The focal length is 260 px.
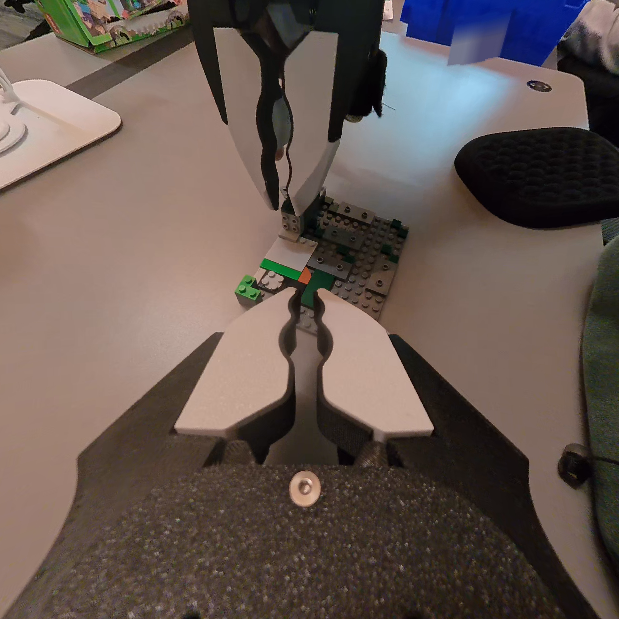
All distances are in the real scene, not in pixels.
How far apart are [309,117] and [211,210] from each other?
0.131 m

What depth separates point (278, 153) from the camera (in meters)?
0.196

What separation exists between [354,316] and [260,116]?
12.9 cm

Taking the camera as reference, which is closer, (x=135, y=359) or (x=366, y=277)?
(x=135, y=359)

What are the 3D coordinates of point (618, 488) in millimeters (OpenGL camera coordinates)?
(158, -91, -133)

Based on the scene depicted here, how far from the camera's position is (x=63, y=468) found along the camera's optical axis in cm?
13.7

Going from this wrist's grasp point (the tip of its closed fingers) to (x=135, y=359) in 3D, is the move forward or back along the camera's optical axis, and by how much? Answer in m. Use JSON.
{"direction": "forward", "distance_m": 0.022}

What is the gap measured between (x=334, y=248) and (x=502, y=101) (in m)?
0.366

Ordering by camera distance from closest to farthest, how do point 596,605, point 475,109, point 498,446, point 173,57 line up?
point 498,446
point 596,605
point 475,109
point 173,57

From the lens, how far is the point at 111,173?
0.816ft

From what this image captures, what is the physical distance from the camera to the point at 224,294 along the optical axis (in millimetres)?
192

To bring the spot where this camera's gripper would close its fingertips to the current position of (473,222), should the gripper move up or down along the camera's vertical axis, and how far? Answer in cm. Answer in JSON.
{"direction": "up", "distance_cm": 7.1}

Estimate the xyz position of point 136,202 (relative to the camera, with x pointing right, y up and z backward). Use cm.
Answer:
(-15.4, 9.5, -23.2)

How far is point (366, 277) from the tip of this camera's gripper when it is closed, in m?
0.075

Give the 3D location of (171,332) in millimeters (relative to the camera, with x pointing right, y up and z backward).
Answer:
(-94, -16, -176)

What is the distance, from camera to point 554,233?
23.9cm

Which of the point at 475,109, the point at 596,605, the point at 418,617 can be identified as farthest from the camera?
the point at 475,109

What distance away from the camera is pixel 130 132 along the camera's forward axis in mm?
280

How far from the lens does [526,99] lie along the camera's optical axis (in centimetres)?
36.2

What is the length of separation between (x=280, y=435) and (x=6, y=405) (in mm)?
183

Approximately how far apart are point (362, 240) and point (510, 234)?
14.1cm

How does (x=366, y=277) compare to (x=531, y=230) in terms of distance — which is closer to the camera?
(x=366, y=277)

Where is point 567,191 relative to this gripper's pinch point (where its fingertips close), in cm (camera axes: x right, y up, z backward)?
(23.6, 9.8, -9.2)

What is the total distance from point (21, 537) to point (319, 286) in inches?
7.97

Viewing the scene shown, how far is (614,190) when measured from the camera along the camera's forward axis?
9.49 inches

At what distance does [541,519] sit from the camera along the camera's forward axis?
136mm

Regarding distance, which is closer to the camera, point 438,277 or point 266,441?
point 266,441
